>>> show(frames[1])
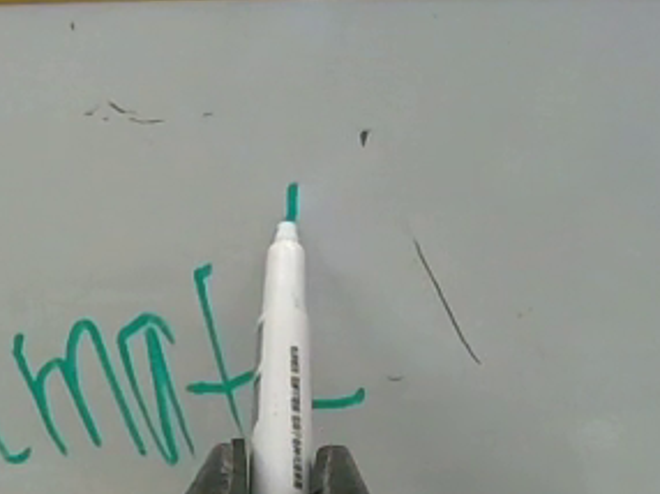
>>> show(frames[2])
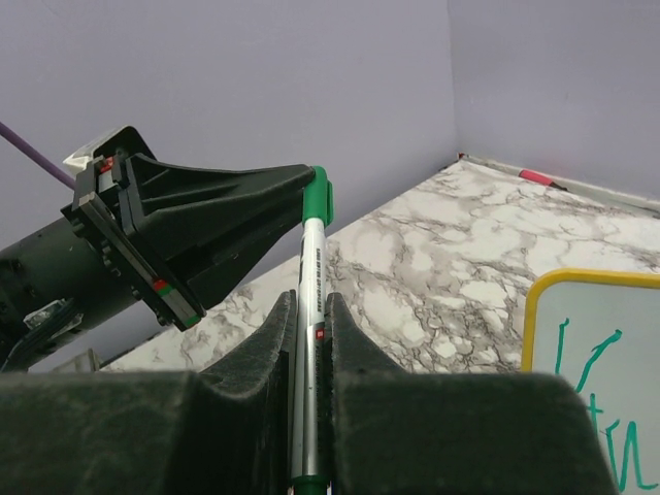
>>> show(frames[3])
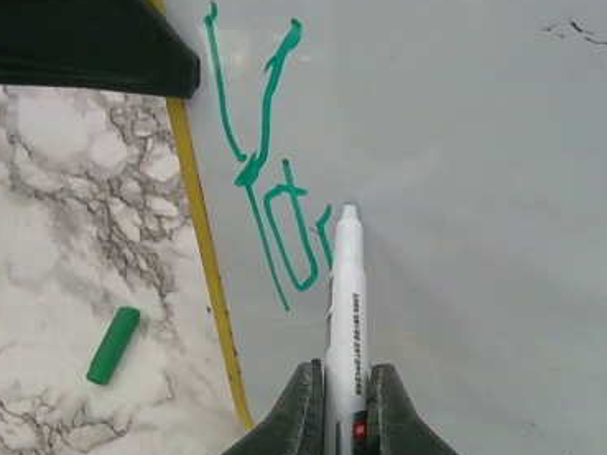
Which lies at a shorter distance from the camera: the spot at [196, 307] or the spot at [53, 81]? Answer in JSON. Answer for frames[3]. {"estimate": "spot at [53, 81]"}
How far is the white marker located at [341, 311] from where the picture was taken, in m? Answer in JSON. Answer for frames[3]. {"estimate_m": 0.153}
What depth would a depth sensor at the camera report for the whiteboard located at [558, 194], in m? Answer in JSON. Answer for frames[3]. {"estimate_m": 0.162}
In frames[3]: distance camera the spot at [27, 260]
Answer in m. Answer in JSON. {"estimate_m": 0.396}
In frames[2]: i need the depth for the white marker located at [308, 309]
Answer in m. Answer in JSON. {"estimate_m": 0.132}
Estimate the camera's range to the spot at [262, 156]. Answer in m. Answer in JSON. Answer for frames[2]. {"estimate_m": 0.599}
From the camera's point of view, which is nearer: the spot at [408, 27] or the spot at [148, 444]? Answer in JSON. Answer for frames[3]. {"estimate": "spot at [408, 27]"}
